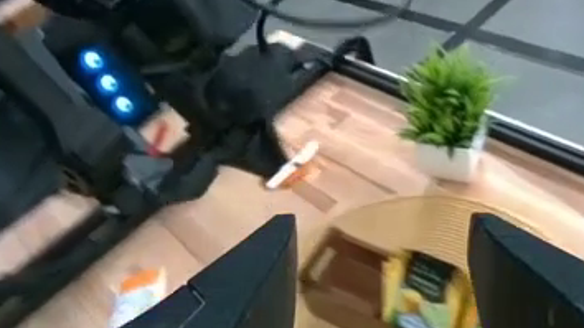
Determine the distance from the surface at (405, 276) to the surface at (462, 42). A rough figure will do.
191 cm
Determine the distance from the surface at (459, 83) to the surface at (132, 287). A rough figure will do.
45 cm
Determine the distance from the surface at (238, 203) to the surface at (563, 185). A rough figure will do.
40 cm
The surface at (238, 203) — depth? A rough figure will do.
72 cm
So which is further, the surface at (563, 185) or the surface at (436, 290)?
the surface at (563, 185)
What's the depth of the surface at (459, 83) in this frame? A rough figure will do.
54 cm
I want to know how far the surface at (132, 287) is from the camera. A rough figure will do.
68 cm
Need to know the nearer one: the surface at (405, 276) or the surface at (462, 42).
the surface at (405, 276)
